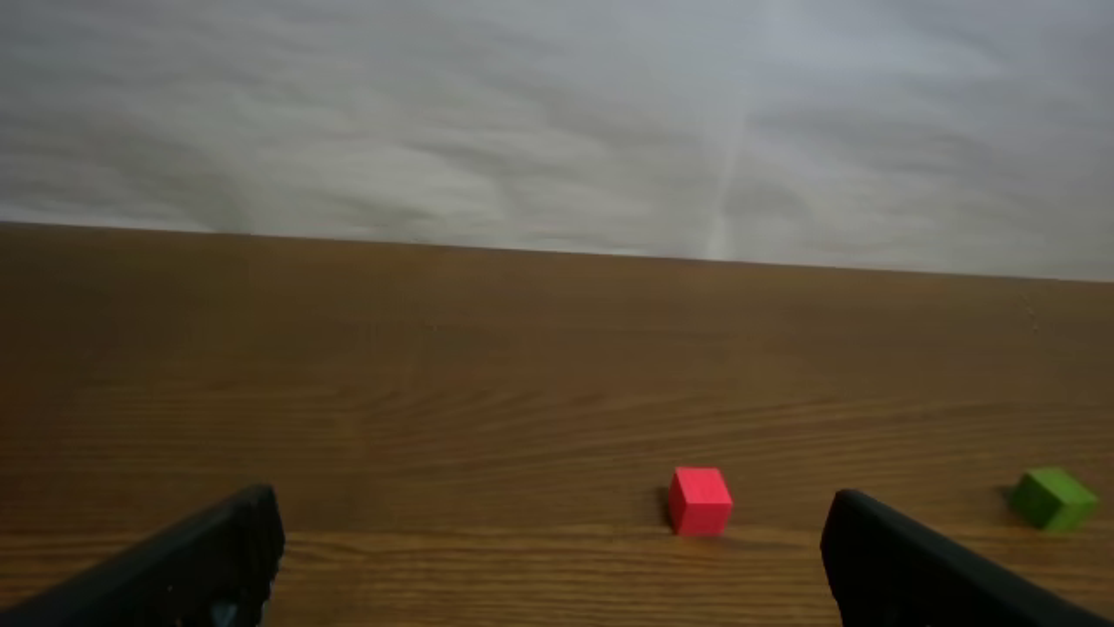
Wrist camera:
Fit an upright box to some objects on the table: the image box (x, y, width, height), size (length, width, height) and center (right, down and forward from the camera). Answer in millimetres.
- red cube: [668, 467, 65, 69]; [27, 23, 27]; [79, 108, 319] mm

